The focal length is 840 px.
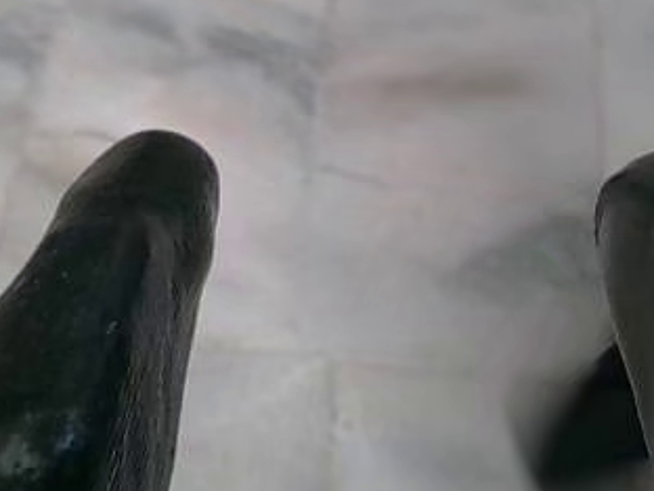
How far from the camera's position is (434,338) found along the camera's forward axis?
0.779 m

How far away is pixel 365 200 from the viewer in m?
0.812

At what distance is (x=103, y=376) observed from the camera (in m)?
0.060

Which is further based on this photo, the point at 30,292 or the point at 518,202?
the point at 518,202

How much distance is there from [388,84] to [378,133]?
0.195 feet

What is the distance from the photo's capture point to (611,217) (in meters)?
0.098

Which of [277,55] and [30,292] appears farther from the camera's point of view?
[277,55]

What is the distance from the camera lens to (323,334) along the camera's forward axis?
75.4 cm

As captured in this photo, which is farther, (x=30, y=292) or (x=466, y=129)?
(x=466, y=129)

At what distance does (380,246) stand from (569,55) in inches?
12.85

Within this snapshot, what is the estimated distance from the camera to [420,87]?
86.7cm

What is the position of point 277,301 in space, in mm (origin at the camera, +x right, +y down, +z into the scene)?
(-44, 49, 756)

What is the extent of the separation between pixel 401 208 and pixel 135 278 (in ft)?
2.473

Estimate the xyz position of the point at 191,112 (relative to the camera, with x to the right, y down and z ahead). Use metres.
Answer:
(-0.132, -0.128, 0.808)

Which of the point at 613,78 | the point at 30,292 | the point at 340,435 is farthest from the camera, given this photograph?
the point at 613,78

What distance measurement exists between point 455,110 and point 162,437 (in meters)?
0.813

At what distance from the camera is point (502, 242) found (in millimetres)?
826

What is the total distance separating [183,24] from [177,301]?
31.71 inches

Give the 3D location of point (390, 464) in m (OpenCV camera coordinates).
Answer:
(0.054, 0.184, 0.728)

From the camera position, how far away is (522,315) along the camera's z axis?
80.6 cm

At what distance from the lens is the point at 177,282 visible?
8.2 cm

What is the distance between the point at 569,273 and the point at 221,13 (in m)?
0.441

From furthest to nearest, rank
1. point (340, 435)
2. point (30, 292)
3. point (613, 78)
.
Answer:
point (613, 78), point (340, 435), point (30, 292)
